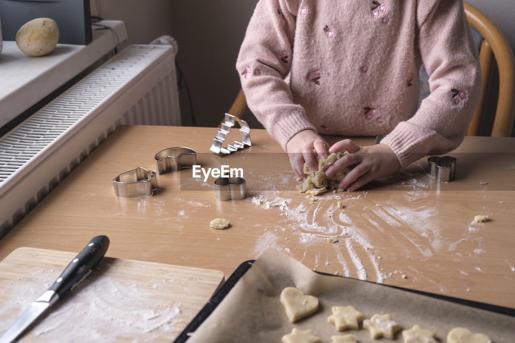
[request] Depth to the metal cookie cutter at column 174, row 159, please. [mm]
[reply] About 1087 mm.
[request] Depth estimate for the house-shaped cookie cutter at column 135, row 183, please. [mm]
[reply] About 1009 mm.
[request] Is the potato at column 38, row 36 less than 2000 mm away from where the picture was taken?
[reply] Yep.
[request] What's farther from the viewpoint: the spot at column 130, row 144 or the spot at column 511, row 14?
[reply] The spot at column 511, row 14.
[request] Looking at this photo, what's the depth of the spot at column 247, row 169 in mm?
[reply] About 1089 mm.
